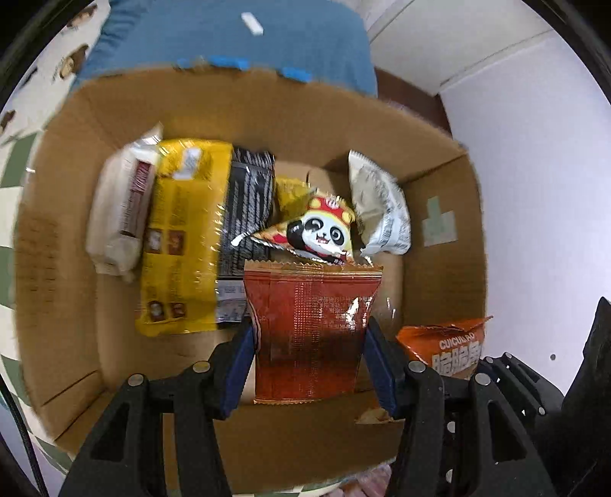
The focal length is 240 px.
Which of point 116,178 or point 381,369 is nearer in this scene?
point 381,369

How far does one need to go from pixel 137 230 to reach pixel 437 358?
0.200 metres

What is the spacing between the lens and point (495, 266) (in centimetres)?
128.3

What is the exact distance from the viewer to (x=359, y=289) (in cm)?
10.4

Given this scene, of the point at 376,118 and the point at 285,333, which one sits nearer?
the point at 285,333

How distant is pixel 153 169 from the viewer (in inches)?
5.46

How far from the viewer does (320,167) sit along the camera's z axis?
0.738 ft

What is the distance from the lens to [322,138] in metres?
0.178

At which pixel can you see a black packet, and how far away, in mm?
(248, 214), 166 mm

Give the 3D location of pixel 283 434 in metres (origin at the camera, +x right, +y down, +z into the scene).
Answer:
(-0.019, 0.140, 0.147)

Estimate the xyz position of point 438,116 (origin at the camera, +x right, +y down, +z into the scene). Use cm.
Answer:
(113.3, -120.8, 153.0)

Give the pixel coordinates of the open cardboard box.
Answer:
[61,237]

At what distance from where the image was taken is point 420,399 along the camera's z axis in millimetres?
56

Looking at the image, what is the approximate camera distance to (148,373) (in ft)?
0.518

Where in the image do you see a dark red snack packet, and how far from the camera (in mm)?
(311, 329), 104 mm

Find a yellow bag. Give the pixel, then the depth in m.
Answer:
[180,237], 0.145 m

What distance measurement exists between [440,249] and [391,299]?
0.250ft

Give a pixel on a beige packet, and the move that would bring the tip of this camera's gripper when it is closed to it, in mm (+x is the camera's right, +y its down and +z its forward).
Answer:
[118,214], offset (-129, -64, -9)

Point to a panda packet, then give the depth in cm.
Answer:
[321,229], 16.2 cm

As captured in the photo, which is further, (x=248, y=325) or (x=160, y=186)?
(x=160, y=186)

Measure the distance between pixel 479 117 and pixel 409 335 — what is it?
1.973m

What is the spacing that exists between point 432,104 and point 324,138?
2113 millimetres

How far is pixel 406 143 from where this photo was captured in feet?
0.570
